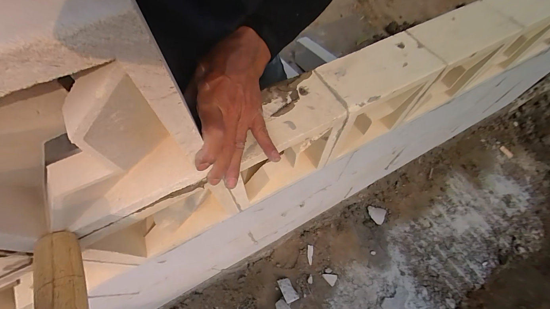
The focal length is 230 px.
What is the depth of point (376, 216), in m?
1.02
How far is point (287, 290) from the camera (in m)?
0.90
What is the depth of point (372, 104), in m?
0.40
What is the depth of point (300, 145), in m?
0.36
